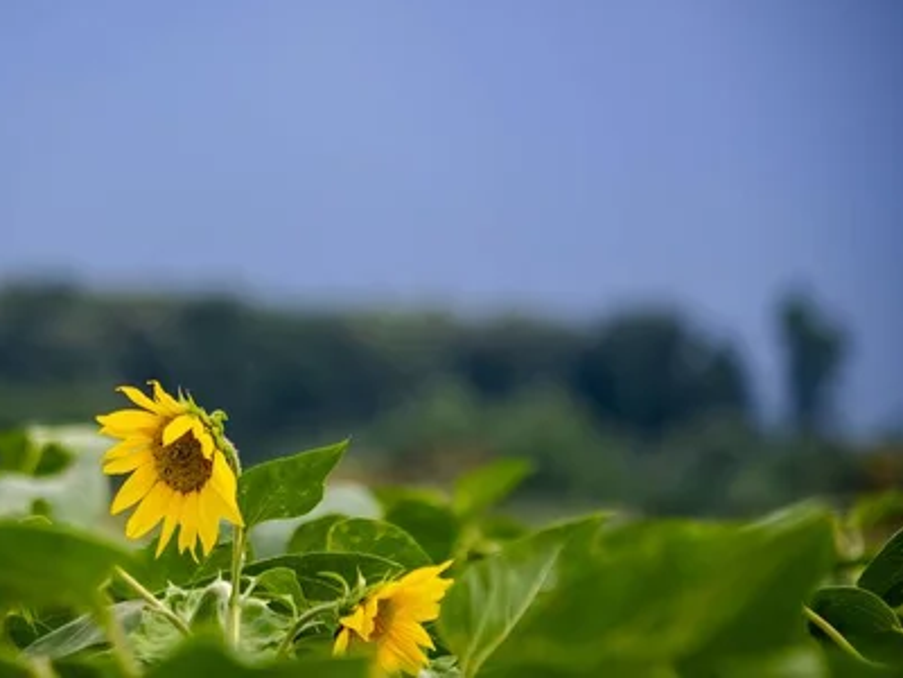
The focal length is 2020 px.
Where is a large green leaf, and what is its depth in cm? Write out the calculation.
Pixel: (676, 600)
Opposite edges: (491, 663), (829, 554)
Span in the image = sqrt((829 - 491)^2 + (663 - 554)^2) = 355 px
Real span ≈ 22.9 cm
Distance = focal length * real span / span in the image = 2020 * 22.9 / 355 = 130.3 cm
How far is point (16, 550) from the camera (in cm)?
130.8
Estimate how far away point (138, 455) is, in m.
1.91
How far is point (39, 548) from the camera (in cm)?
130.7
